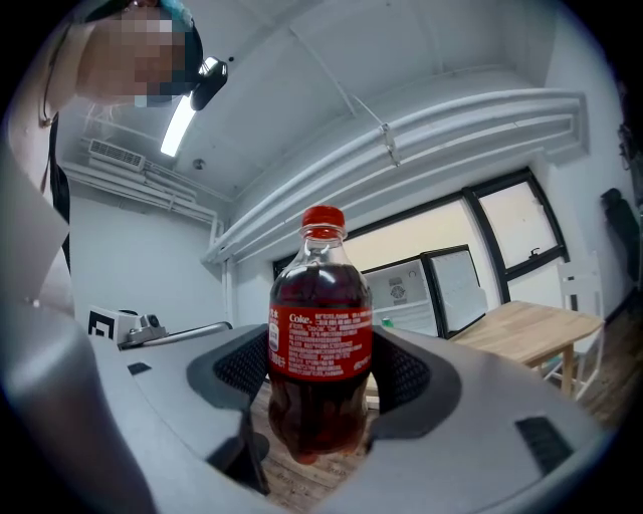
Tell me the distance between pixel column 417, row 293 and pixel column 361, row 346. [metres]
1.02 m
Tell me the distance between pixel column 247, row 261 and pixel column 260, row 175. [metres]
1.50 m
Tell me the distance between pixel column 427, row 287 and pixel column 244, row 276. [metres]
2.48 m
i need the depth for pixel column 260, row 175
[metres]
2.35 m
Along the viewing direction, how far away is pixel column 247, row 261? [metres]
2.36 m
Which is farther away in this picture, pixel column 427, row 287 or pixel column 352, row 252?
Pixel column 352, row 252
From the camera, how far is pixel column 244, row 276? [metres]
2.34 m
